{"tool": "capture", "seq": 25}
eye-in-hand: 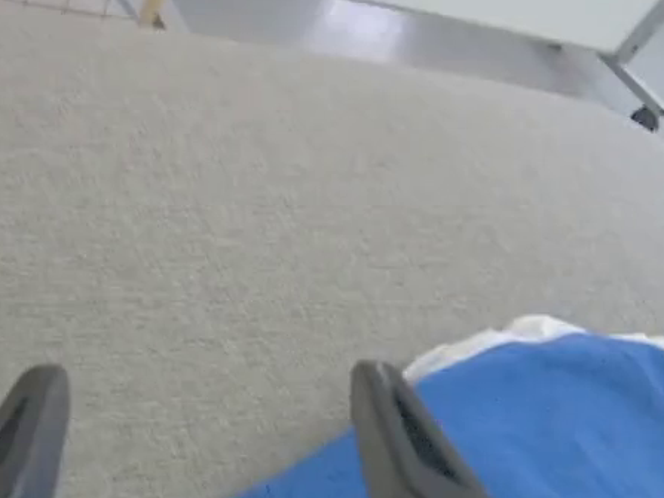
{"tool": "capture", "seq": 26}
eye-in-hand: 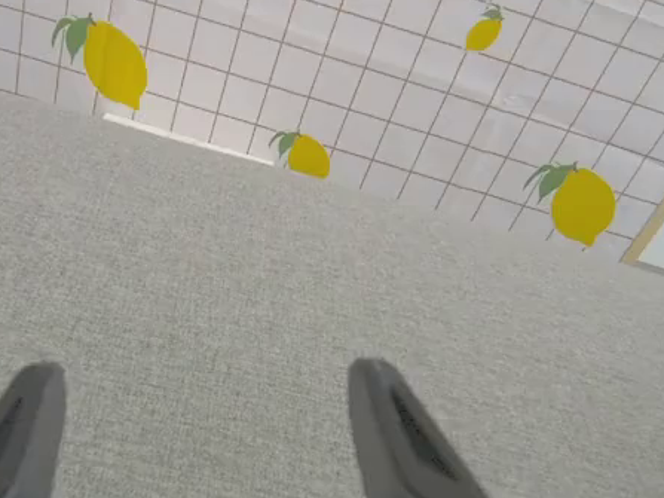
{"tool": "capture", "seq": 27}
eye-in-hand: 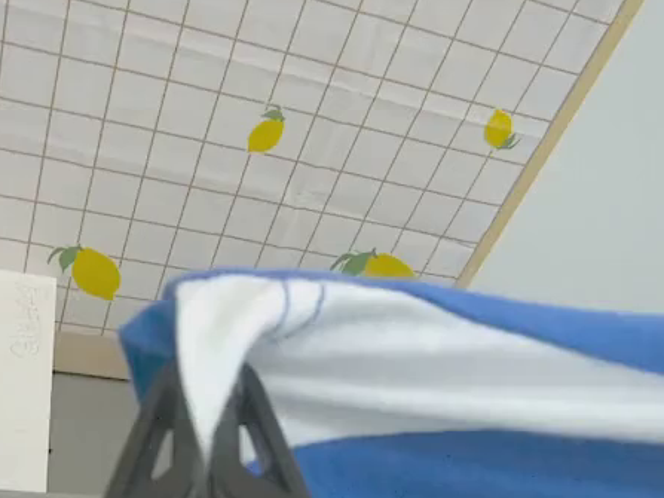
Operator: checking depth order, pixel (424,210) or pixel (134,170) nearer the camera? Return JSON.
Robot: {"estimate": "pixel (134,170)"}
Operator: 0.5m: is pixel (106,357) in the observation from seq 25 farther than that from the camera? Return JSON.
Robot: {"estimate": false}
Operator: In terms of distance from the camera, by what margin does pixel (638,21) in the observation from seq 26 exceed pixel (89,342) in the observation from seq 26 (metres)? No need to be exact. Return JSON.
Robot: {"estimate_m": 0.63}
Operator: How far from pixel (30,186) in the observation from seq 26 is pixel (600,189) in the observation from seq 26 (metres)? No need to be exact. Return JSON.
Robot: {"estimate_m": 0.79}
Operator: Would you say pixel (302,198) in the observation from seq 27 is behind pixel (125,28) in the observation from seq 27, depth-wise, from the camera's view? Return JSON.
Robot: {"estimate": true}
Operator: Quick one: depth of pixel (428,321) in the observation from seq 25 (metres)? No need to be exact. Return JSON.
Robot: {"estimate_m": 0.31}
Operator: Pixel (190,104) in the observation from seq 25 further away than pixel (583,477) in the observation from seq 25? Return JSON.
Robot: {"estimate": true}
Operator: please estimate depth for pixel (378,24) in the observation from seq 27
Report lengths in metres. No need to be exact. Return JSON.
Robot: {"estimate_m": 0.70}
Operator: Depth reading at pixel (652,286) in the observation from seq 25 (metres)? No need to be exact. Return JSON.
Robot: {"estimate_m": 0.45}
